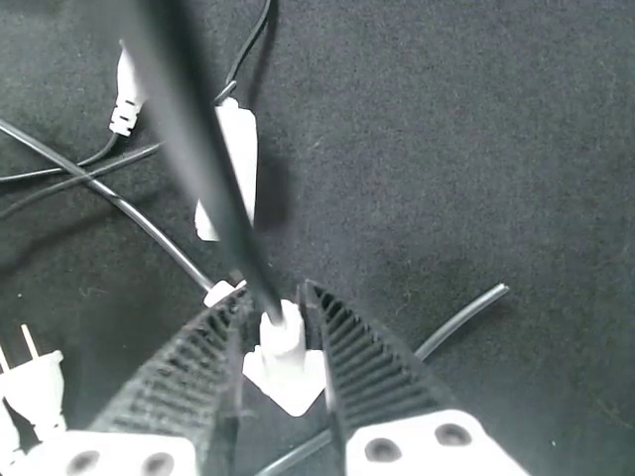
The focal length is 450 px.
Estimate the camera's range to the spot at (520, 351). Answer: about 176 mm
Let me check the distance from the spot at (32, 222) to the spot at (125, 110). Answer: about 63 mm
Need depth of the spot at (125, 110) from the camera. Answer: about 196 mm
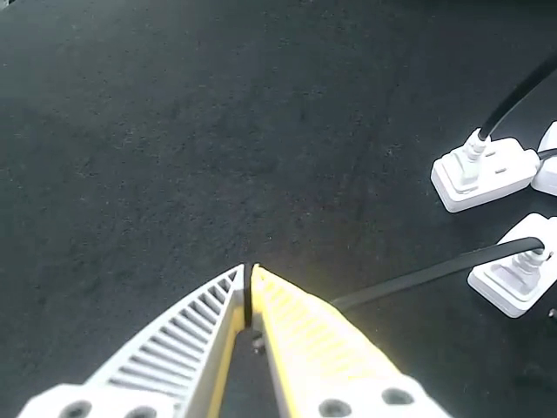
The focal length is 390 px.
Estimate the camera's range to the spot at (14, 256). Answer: about 235 mm
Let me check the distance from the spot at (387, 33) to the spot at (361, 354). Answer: about 304 mm
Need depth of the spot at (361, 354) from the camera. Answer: about 87 mm
